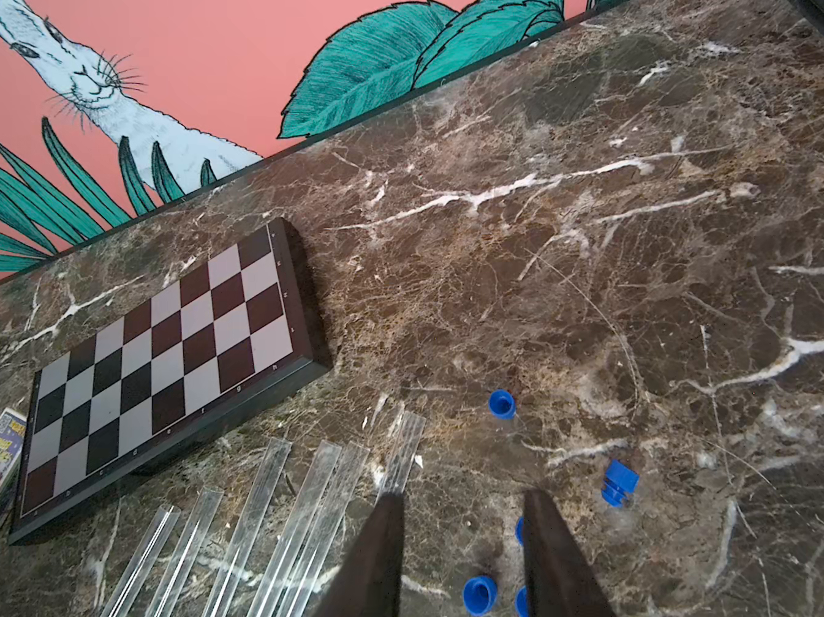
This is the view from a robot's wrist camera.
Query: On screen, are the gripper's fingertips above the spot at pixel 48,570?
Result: yes
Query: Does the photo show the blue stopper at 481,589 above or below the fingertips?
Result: below
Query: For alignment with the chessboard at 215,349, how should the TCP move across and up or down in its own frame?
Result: left by 0.197 m and down by 0.109 m
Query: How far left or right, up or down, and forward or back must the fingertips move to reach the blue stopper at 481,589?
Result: right by 0.012 m, down by 0.156 m and forward by 0.068 m
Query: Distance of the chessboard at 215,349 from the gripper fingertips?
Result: about 0.307 m
